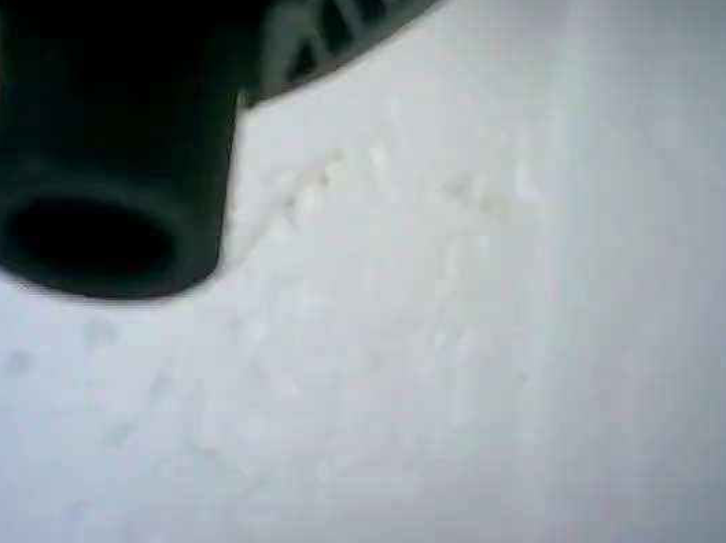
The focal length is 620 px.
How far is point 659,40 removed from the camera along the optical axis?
0.225 meters

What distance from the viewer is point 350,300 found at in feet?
0.783

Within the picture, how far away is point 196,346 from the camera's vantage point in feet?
0.784

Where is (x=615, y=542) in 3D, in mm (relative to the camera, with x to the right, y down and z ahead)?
(107, 115, 266)

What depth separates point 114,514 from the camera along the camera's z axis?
252 millimetres

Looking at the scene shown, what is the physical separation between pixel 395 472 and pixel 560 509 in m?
0.071

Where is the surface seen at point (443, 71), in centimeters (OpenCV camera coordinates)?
(2.9, -7.2, 22.3)

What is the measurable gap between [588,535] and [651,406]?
2.42 inches

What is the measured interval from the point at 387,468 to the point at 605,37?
18.3 centimetres

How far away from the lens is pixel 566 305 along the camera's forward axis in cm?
24.4

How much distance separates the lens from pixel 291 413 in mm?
247

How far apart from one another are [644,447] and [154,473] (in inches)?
7.83

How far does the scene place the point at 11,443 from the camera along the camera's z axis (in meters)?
0.243

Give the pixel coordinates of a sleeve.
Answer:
(103, 184)

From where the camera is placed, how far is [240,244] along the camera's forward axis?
232 millimetres
